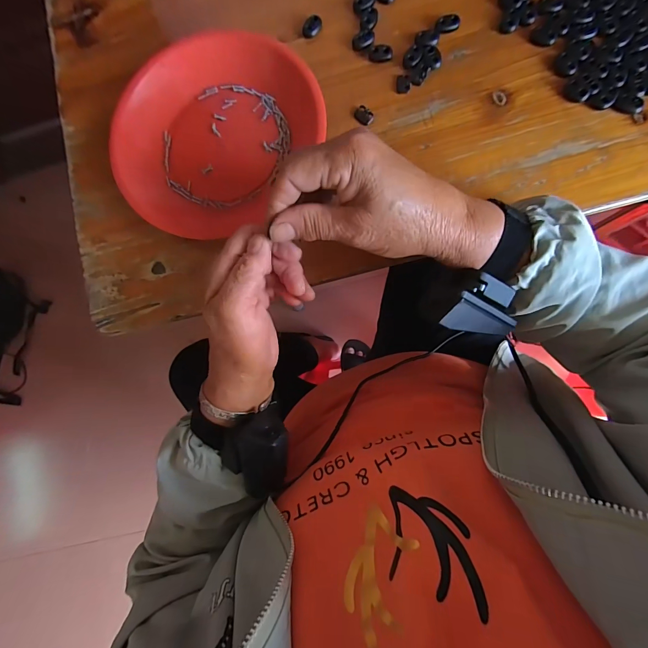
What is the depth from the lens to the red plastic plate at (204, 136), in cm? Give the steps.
Opposite edges: (108, 137), (325, 137)
Real size across the line of sight ≈ 20.2 cm
Size in pixels = 325 - 108 = 217 px
Focal length ≈ 340 px
Distance = focal length * real size / size in pixels = 340 * 20.2 / 217 = 31.6 cm
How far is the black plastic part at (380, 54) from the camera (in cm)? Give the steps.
Opposite edges: (367, 53), (392, 53)
Real size across the line of sight ≈ 2.3 cm
Size in pixels = 392 - 367 = 25 px
Distance = focal length * real size / size in pixels = 340 * 2.3 / 25 = 31.3 cm
